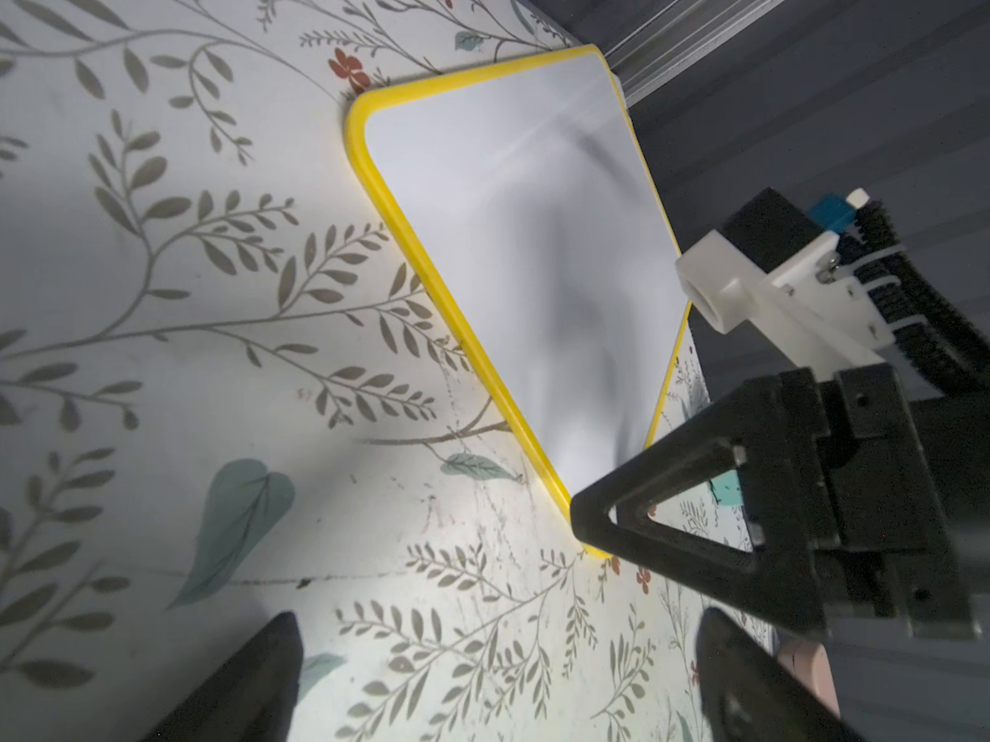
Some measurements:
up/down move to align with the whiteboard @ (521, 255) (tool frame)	Up 4.7 centimeters.
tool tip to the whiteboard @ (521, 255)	15.6 centimeters.
